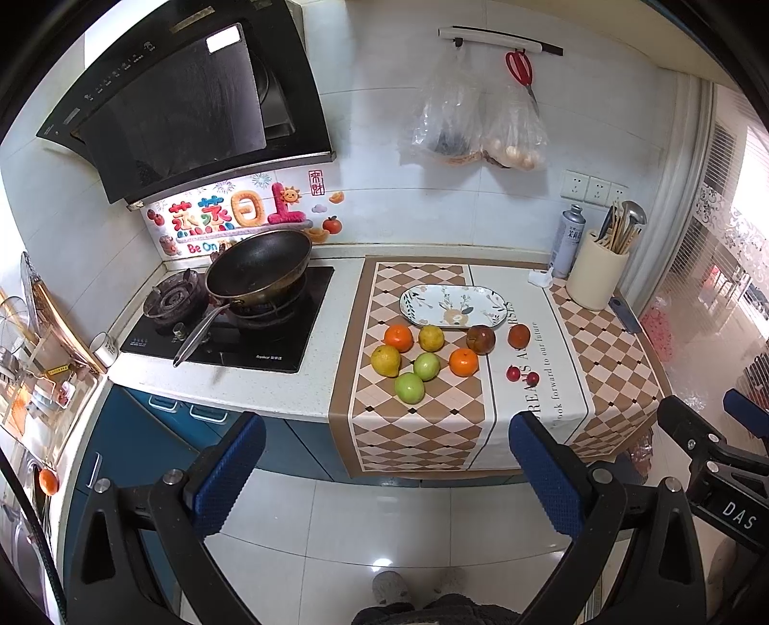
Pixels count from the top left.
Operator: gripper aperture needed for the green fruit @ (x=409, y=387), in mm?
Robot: 56 millimetres
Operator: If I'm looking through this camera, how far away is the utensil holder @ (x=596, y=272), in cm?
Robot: 64.7 centimetres
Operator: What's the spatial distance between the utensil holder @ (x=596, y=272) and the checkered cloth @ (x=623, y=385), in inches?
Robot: 12.3 inches
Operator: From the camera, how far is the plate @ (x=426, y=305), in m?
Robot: 0.752 metres
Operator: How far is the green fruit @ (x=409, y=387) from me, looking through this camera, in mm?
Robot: 547 millimetres
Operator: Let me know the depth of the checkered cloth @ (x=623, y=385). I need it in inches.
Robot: 21.2 inches
